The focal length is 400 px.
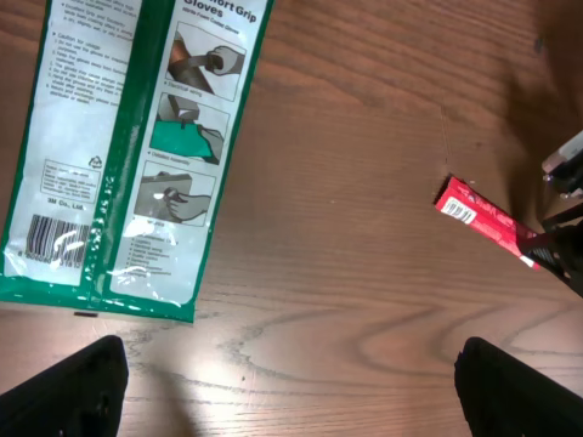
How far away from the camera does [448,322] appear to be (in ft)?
1.328

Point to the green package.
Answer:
(134, 134)

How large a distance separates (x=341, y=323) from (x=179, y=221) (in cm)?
17.8

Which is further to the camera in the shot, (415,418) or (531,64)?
(415,418)

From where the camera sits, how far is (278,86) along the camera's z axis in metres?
0.303

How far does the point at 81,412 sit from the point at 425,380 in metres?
0.403

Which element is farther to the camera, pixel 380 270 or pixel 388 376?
pixel 388 376

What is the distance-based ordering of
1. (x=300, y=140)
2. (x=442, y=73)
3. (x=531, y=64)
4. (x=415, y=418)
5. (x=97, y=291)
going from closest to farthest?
(x=97, y=291)
(x=300, y=140)
(x=442, y=73)
(x=531, y=64)
(x=415, y=418)

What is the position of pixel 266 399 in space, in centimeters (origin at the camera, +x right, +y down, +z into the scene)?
(-2.3, 16.6, 35.8)

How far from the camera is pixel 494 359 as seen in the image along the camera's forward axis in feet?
0.263

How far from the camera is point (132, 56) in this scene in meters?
0.256

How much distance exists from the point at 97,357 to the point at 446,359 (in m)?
0.408

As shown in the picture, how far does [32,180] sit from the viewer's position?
255 mm

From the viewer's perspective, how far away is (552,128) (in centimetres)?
39.4

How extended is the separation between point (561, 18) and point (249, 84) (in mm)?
311

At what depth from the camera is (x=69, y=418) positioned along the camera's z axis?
0.238 feet

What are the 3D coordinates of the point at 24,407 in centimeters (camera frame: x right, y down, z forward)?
(-4.2, 3.0, 6.1)

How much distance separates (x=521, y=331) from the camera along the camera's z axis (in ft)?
1.443
